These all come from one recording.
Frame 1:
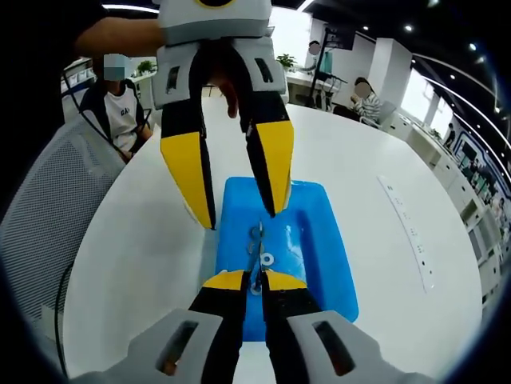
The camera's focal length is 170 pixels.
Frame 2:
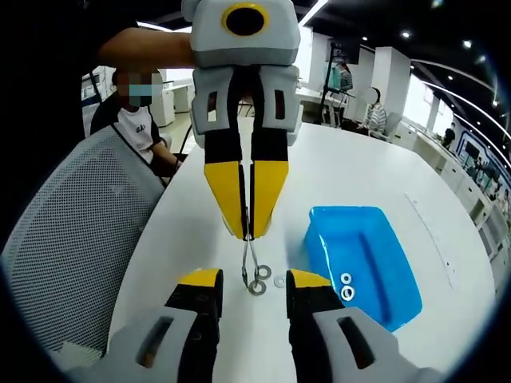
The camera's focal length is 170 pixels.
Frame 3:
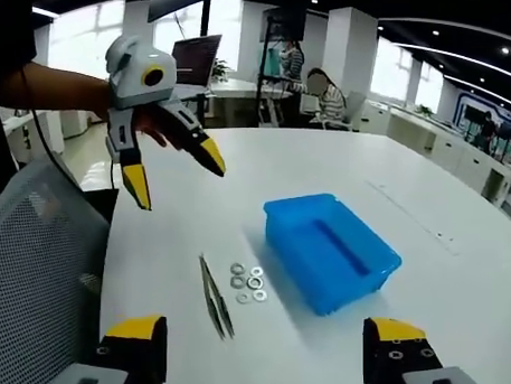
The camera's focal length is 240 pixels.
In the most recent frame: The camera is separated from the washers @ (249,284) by 26.5 cm.
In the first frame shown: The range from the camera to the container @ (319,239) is 18.7 cm.
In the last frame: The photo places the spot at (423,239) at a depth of 36.6 cm.
